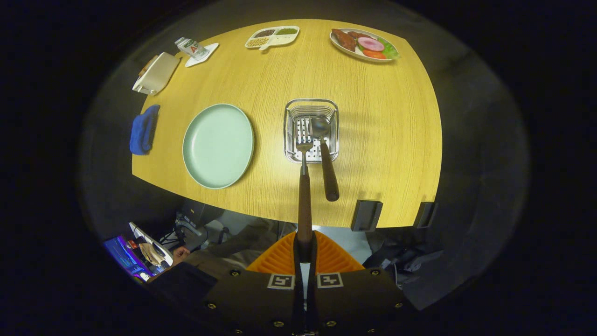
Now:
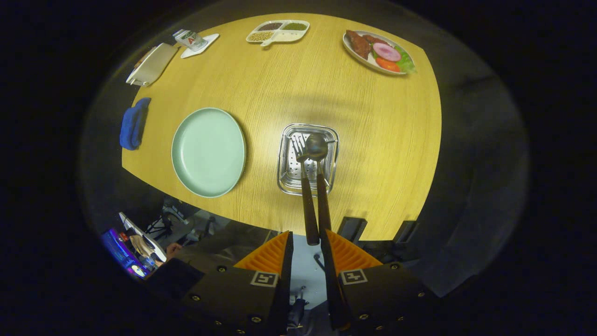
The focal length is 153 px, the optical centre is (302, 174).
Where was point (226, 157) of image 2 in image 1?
[235, 147]
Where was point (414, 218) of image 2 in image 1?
[431, 199]
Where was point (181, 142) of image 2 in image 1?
[192, 139]
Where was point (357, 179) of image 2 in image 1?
[365, 158]
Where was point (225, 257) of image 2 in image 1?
[236, 262]
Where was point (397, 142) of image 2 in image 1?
[398, 120]
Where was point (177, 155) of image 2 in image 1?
[188, 151]
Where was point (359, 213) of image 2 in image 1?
[373, 195]
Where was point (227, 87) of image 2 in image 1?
[233, 87]
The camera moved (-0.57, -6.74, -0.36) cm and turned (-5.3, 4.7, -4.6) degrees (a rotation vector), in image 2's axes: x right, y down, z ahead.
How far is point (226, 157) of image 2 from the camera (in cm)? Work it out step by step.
In image 1: (235, 147)
Lens distortion: too large to triangulate
Depth ≈ 30.2 cm
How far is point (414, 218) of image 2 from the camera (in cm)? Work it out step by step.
In image 1: (431, 199)
Lens distortion: too large to triangulate
Depth ≈ 31.7 cm
